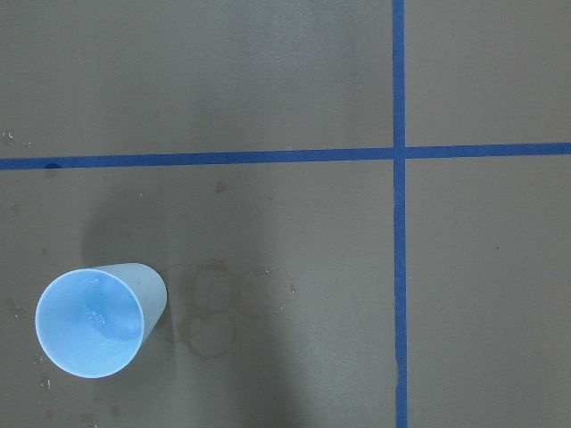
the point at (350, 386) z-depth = 0.368 meters
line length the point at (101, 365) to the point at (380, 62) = 0.327 meters
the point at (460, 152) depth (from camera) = 0.355 meters
